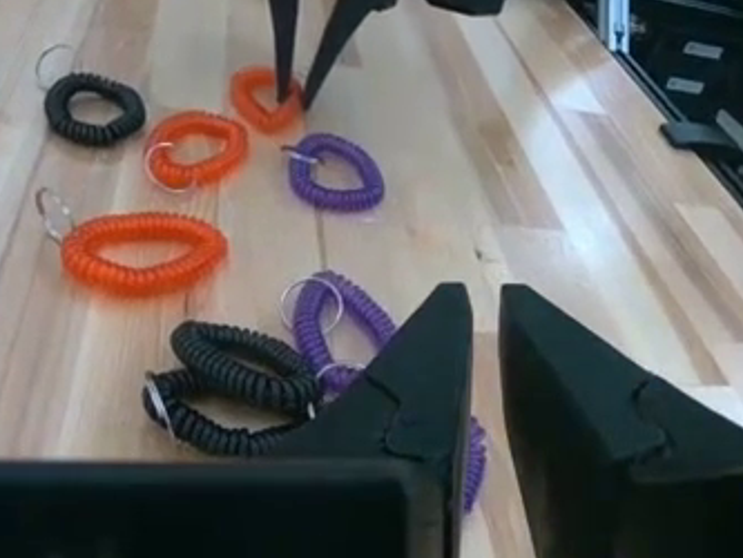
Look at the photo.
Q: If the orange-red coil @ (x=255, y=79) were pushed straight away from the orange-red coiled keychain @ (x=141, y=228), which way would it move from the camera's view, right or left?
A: right
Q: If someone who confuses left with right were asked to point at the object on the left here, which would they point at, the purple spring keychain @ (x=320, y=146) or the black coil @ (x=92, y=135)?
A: the purple spring keychain
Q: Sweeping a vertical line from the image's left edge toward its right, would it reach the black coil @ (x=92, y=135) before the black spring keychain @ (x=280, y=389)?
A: yes
